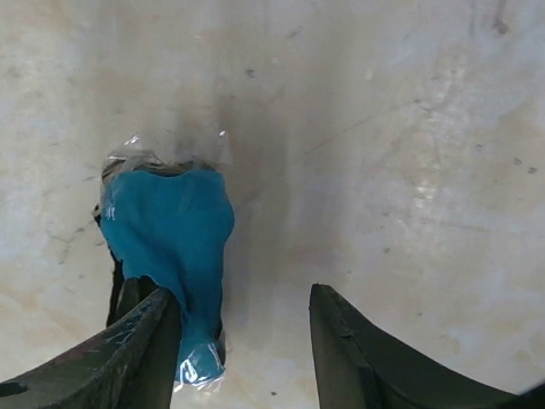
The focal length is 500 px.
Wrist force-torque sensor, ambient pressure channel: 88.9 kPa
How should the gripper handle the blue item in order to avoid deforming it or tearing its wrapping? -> Grip it gently, with light pressure.
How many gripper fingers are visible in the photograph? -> Two gripper fingers.
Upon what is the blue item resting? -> The blue item is resting on a pale, mottled surface.
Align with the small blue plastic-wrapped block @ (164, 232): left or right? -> Left.
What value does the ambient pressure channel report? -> 88.9 kPa
